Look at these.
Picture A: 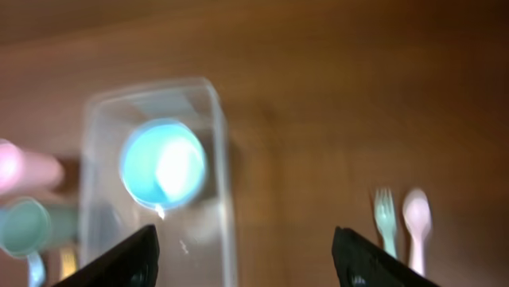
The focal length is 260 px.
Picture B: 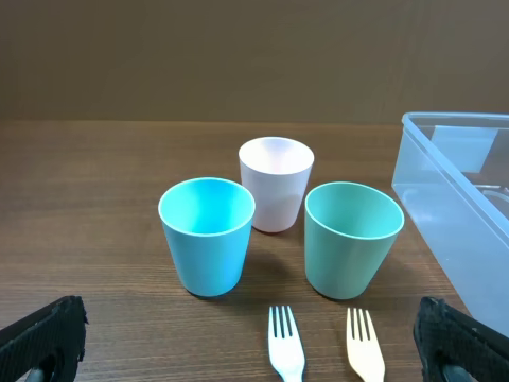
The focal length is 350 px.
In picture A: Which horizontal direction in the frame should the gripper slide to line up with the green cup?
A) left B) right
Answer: A
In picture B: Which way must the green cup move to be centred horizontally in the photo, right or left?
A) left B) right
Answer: A
